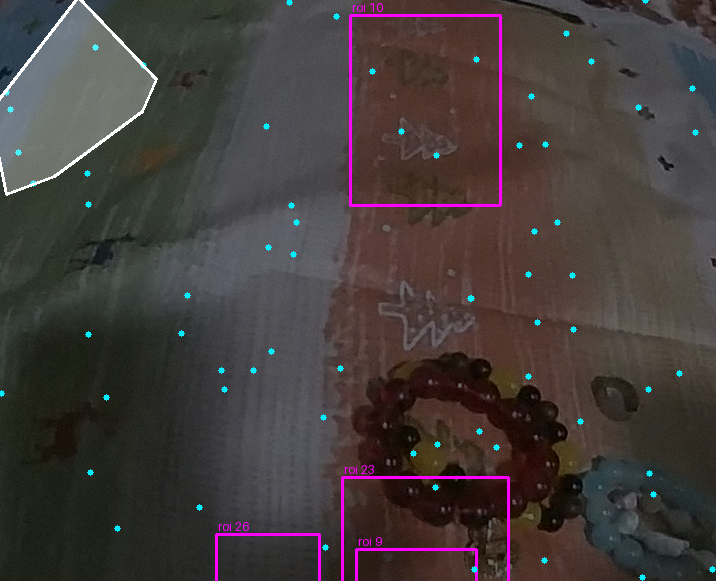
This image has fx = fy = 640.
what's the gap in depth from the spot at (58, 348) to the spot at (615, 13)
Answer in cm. About 35.4 centimeters
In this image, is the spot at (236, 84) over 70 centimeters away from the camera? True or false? False
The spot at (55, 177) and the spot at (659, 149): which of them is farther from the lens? The spot at (659, 149)
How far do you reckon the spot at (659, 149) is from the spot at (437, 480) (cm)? About 33.2 centimeters
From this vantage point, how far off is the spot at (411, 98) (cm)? About 38.8 centimeters
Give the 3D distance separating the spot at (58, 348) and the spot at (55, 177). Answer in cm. About 11.2 centimeters
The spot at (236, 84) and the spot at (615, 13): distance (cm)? About 43.0 centimeters
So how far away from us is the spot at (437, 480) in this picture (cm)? About 22.6 centimeters
